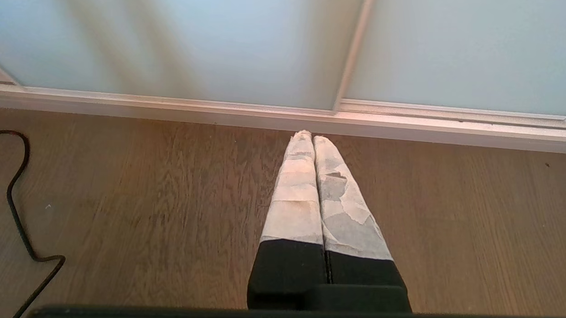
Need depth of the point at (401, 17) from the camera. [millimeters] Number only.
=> 505
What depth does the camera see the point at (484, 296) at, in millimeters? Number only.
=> 685
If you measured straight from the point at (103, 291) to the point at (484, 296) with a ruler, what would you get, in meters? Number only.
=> 0.869
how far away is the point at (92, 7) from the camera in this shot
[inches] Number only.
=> 21.2
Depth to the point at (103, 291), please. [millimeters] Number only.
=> 644
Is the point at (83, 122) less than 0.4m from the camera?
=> no
